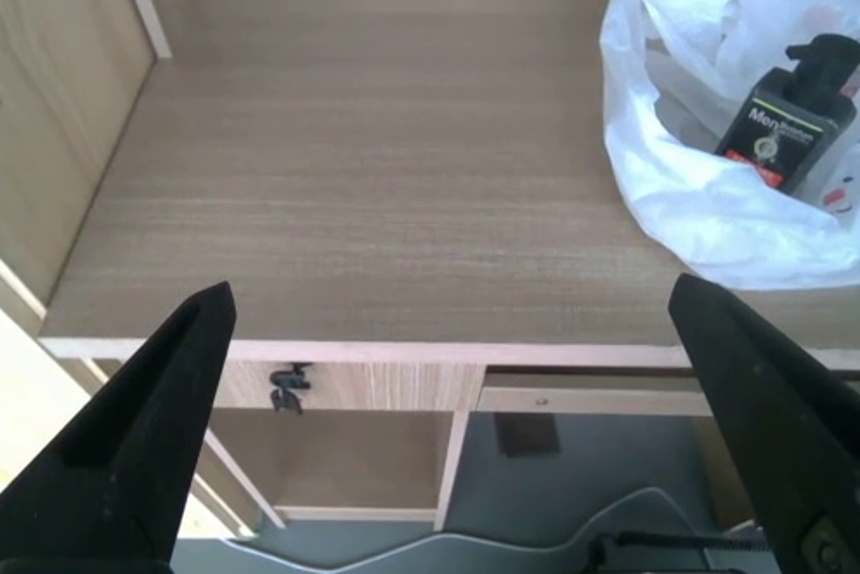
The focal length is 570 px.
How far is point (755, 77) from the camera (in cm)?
50.2
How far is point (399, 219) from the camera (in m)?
0.439
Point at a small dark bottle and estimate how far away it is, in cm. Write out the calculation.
Location: (796, 115)
Edge pixels: (764, 78), (836, 138)
Size in the image = sqrt((836 - 764)^2 + (138 - 78)^2) = 94 px
Physical size ≈ 6.0 cm
Distance = focal length * physical size / size in the image = 570 * 6.0 / 94 = 36.4 cm
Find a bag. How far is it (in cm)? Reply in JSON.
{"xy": [692, 51], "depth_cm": 50.1}
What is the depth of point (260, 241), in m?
0.426
